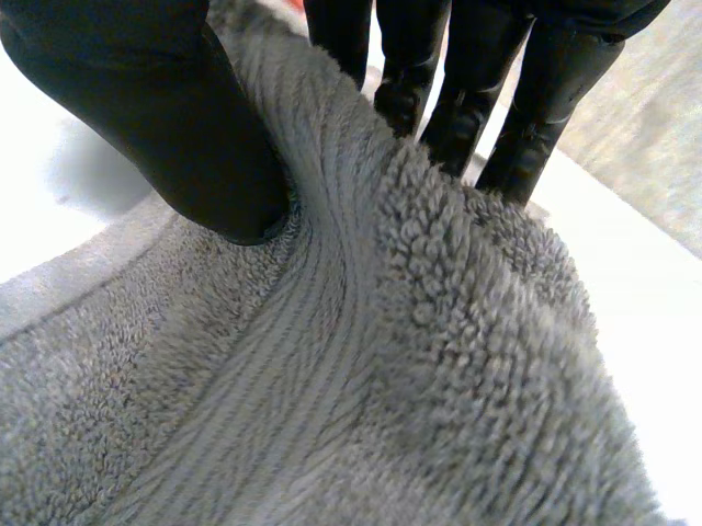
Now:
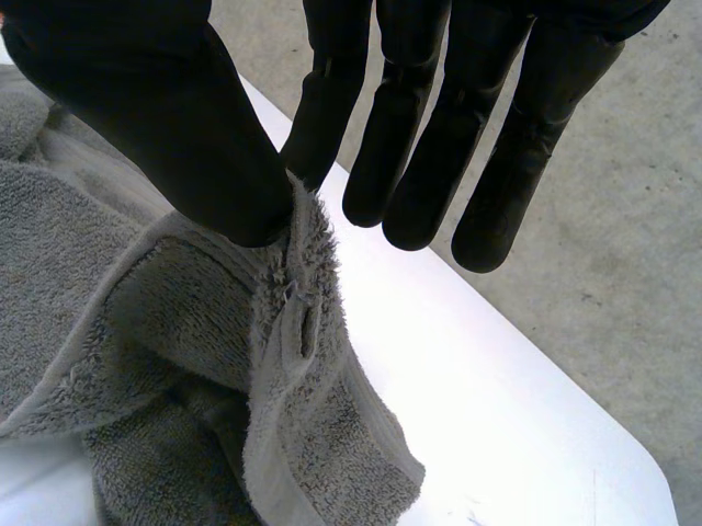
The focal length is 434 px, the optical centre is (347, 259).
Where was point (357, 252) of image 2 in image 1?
[643, 259]
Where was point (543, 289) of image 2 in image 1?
out of view
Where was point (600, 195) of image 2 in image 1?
out of view
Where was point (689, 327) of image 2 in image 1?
out of view
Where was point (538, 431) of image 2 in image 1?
out of view
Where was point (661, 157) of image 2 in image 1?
out of view
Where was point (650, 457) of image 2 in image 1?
out of view
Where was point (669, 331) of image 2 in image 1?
out of view
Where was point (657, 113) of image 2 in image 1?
out of view
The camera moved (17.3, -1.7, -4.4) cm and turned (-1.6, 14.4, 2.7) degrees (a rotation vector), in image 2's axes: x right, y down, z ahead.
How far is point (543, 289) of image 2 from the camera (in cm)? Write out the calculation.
In image 1: out of view, so can't triangulate
Depth by eye ≈ 64.3 cm
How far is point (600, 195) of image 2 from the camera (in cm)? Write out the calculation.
In image 1: out of view, so can't triangulate
Depth by eye ≈ 58.2 cm
